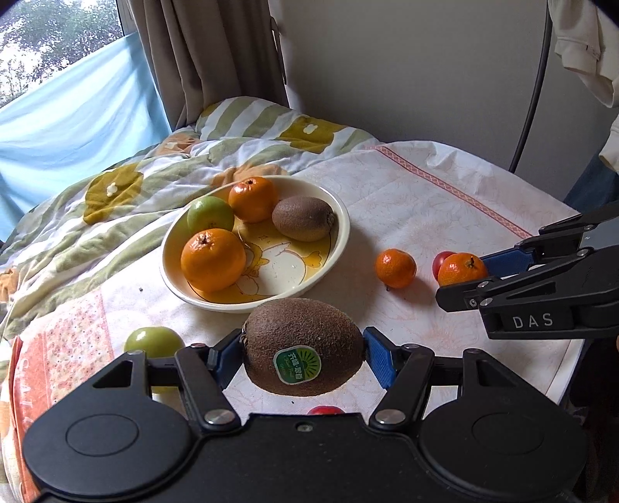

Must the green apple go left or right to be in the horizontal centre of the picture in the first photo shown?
right
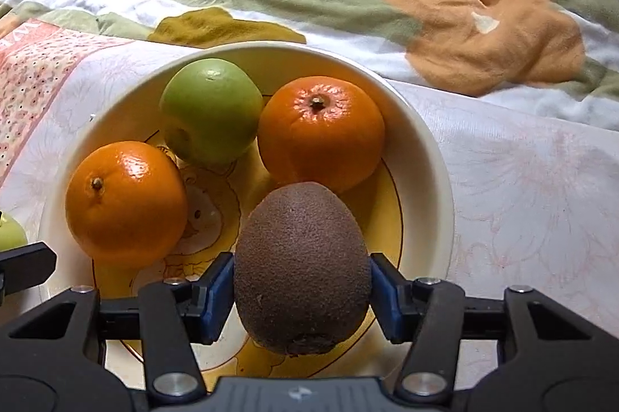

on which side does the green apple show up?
left
